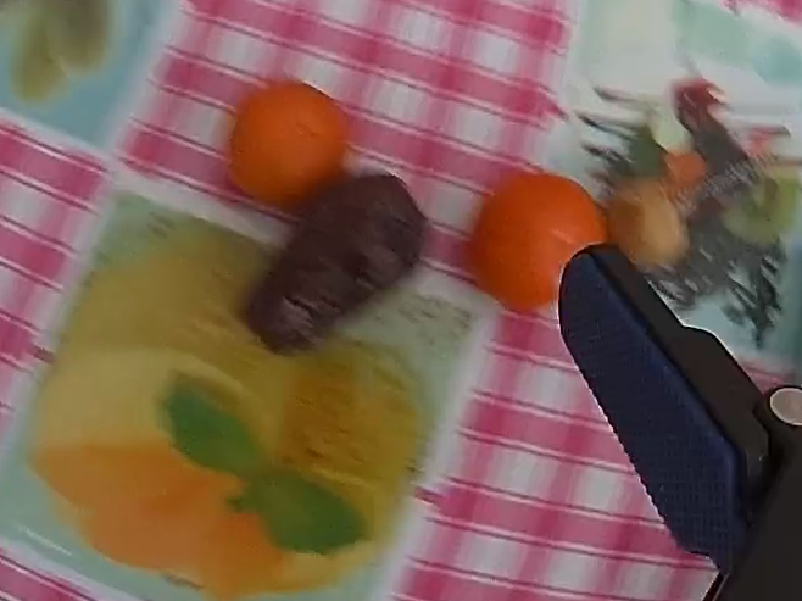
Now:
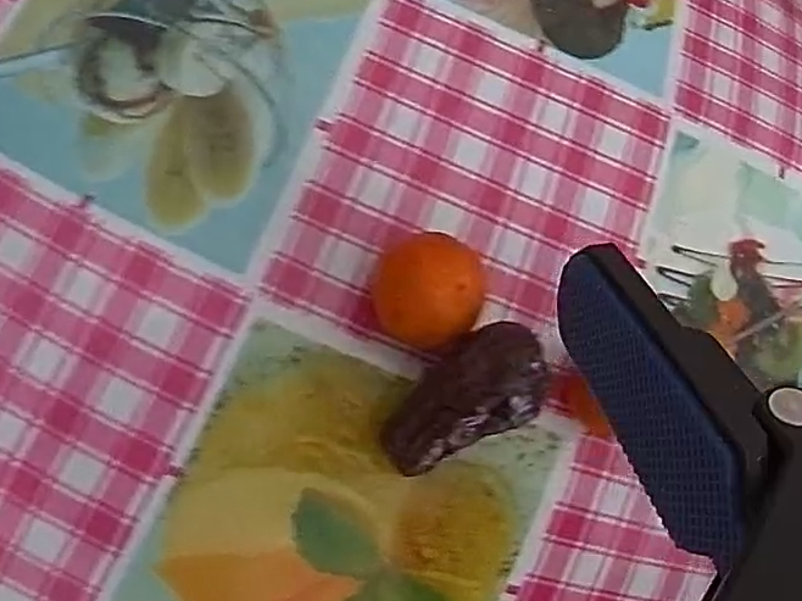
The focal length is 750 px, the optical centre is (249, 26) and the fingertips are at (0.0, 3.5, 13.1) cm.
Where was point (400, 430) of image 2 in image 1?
[261, 299]
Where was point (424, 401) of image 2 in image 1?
[287, 265]
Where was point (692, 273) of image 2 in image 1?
[627, 122]
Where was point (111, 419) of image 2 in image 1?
out of view
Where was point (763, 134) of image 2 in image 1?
out of view
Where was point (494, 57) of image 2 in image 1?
out of view
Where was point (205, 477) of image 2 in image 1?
[72, 359]
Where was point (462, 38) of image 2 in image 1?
out of view
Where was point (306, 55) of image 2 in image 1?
out of view
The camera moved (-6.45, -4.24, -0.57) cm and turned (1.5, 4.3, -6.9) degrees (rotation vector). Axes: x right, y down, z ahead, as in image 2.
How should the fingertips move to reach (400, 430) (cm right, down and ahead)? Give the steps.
Same point in image 1: (261, 299)
Lens distortion: too large to triangulate
Depth by eye ≈ 19.0 cm
Right of the camera ≈ 4.3 cm
Down from the camera ≈ 11.6 cm
From the fingertips = (right, down, depth) - fingertips = (4.3, 11.6, 19.0) - (0.0, 3.5, 13.1) = (4.3, 8.1, 5.9) cm
If I closed now, would that point be between the fingertips? no
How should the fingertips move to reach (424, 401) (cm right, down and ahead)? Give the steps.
Same point in image 1: (287, 265)
Lens distortion: too large to triangulate
Depth by eye ≈ 19.1 cm
Right of the camera ≈ 5.0 cm
Down from the camera ≈ 10.7 cm
From the fingertips = (right, down, depth) - fingertips = (5.0, 10.7, 19.1) - (0.0, 3.5, 13.1) = (5.0, 7.2, 6.0) cm
If I closed now, would that point be between the fingertips? no
